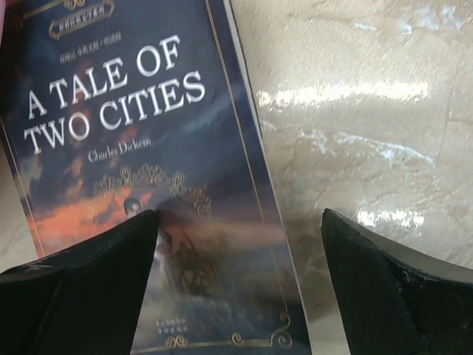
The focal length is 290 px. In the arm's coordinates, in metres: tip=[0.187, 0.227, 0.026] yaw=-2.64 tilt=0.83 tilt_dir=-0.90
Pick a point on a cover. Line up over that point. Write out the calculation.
Cover: pixel (140, 186)
Going straight down, the gripper lands at: (239, 217)
Gap right in the image ≈ -0.052 m
Gap up in the image ≈ 0.016 m
Image right, in the arm's axes = (cos(yaw), sin(yaw)) = (cos(-2.64), sin(-2.64)) = (-0.877, -0.481)
Image up, in the arm's axes = (-sin(yaw), cos(yaw)) = (0.481, -0.877)
Move = gap right × image right + gap up × image up = -0.052 × (-0.877, -0.481) + 0.016 × (0.481, -0.877) = (0.053, 0.011) m
Target = tip + move = (0.187, 0.227) + (0.053, 0.011) = (0.240, 0.238) m
Length of the move = √(0.053² + 0.011²) = 0.054 m
Lined up to begin with (within 0.02 m)? 0.054 ≥ 0.02, so no
